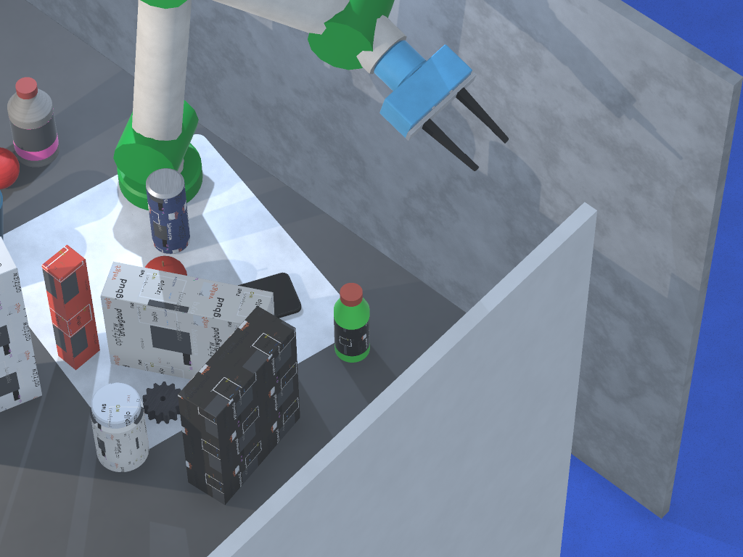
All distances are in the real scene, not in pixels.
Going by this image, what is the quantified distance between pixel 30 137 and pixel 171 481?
0.577 meters

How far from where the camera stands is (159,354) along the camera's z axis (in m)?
3.441

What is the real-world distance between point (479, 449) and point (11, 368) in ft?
2.055

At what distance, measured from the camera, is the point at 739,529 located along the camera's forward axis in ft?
13.608

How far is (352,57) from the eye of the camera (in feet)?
11.248

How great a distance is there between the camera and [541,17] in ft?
11.463

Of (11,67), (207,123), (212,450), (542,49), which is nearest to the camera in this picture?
(212,450)

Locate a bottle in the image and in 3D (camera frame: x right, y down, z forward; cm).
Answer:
[352,324], at (-2.6, 6.1, 341.6)

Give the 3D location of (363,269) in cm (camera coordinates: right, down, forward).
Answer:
(-1.2, -1.3, 358.2)

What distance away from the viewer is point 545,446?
3.505 meters

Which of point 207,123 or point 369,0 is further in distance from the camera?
point 207,123

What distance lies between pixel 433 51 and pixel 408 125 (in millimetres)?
378

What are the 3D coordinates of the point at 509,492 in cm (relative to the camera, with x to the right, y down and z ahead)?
(18.8, 29.2, 349.8)

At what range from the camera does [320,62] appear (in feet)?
13.101

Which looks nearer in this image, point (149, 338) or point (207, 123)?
point (149, 338)

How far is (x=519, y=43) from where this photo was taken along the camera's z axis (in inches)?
140.61

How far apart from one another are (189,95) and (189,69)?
7.3 centimetres

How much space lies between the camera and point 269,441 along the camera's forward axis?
11.094 ft
